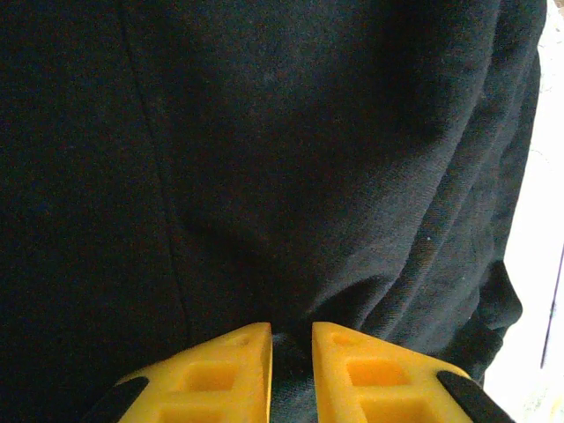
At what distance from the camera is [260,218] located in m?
0.086

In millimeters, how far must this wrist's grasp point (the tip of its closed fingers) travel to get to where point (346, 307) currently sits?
21

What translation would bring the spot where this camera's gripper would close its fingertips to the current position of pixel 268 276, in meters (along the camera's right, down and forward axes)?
(-0.006, -0.018, -0.005)

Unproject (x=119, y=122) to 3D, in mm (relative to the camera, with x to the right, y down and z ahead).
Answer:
(-32, -17, 66)

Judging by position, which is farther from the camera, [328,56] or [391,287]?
[391,287]

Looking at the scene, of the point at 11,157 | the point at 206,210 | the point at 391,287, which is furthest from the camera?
the point at 391,287

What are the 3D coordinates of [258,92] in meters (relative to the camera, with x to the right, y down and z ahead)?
(-0.006, -0.029, 0.083)

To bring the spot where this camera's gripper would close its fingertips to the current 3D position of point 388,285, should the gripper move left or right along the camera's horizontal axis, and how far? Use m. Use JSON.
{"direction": "right", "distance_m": 0.033}

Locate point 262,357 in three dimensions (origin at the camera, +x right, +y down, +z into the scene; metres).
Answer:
(-0.005, 0.031, 0.073)

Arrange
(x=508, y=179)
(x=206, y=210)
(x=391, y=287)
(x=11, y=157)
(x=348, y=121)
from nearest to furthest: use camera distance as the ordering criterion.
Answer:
(x=11, y=157), (x=206, y=210), (x=348, y=121), (x=391, y=287), (x=508, y=179)

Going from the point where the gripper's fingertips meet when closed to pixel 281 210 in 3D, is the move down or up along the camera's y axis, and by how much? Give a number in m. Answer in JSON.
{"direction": "up", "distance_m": 0.035}

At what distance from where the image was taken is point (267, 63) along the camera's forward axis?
82mm

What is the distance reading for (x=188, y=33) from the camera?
6.9cm

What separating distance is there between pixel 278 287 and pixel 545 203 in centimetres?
26.2

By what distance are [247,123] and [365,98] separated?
41 millimetres

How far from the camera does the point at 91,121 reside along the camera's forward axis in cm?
6.3

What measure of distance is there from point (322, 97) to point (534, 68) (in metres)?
0.169

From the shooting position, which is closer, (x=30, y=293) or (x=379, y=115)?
(x=30, y=293)

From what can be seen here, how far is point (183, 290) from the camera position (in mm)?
77

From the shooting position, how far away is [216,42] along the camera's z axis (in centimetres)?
7.3

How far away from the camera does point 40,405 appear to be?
0.209 feet

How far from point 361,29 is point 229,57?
0.046 metres

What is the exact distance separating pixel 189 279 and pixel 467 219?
15.1 centimetres

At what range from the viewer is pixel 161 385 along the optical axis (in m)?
0.061

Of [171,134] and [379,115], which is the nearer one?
[171,134]

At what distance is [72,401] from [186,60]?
2.83 inches

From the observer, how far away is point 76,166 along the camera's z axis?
6.2cm
